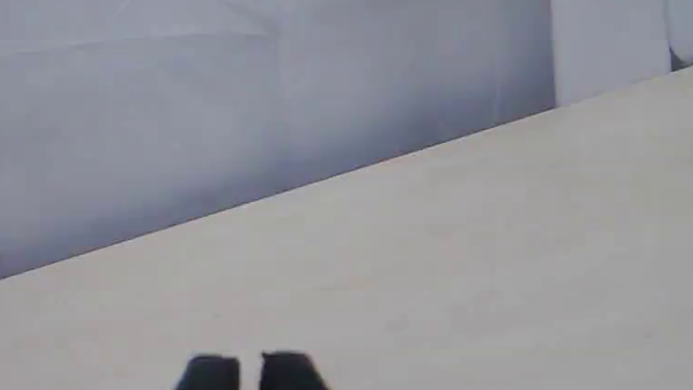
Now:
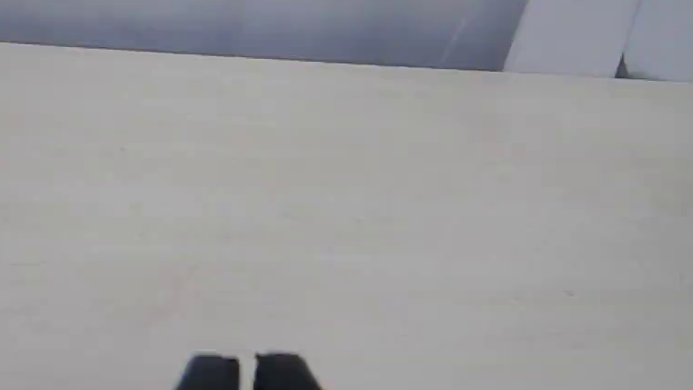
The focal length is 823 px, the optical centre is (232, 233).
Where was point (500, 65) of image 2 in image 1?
[552, 103]
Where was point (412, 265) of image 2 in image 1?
[530, 336]
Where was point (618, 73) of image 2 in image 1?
[673, 66]
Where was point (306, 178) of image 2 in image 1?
[397, 283]
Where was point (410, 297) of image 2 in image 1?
[539, 371]
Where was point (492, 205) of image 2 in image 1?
[590, 246]
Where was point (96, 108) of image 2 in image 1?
[183, 285]
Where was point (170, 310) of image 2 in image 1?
out of view
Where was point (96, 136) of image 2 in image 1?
[191, 312]
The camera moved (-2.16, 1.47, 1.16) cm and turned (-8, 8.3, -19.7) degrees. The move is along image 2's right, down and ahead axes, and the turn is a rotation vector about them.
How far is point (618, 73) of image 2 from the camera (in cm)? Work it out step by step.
Match in image 1: (673, 66)
Lens distortion: small
Corrected for the turn = (673, 66) rotated by (8, -8.3, 19.7) degrees = (587, 95)
Shift in x = 587 - 618 = -31 px
Pixels from centre = 587 - 232 = 355 px
Depth = (focal length * move right - pixels from centre * move ahead) / shift = (823 * (-2.16) - 355 * 1.16) / (-31) = (-1777.68 - 411.8) / (-31) = -2189.48 / (-31) = 70.6 cm
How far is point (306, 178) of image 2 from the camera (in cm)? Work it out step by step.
Match in image 1: (397, 283)
Lens distortion: small
Corrected for the turn = (397, 283) rotated by (8, -8.3, 19.7) degrees = (271, 202)
Shift in x = 271 - 306 = -35 px
Pixels from centre = 271 - 232 = 39 px
Depth = (focal length * move right - pixels from centre * move ahead) / shift = (823 * (-2.16) - 39 * 1.16) / (-35) = (-1777.68 - 45.24) / (-35) = -1822.92 / (-35) = 52.1 cm
